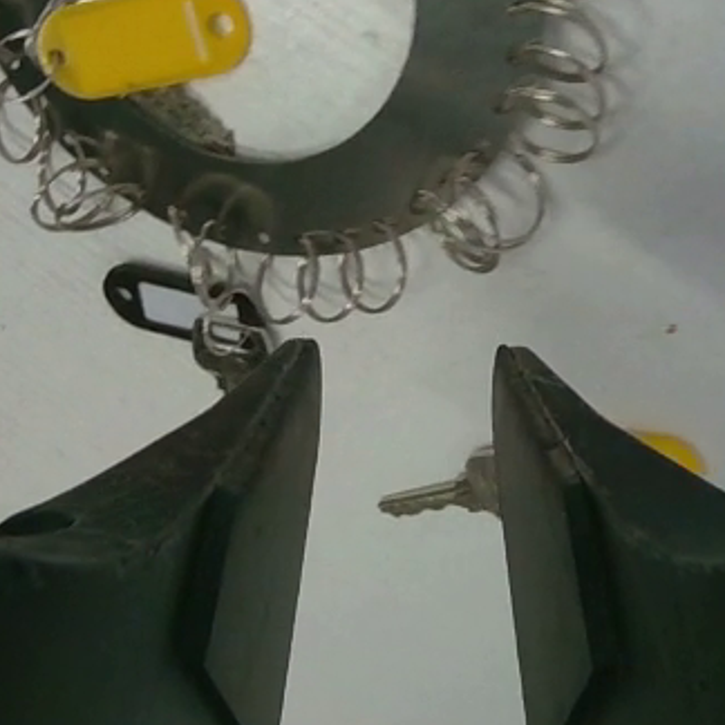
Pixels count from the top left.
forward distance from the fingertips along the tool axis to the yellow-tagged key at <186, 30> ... 3.4 inches
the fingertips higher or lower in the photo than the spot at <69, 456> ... higher
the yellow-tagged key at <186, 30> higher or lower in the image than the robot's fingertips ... higher
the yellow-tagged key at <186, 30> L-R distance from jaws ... 2.0 inches left
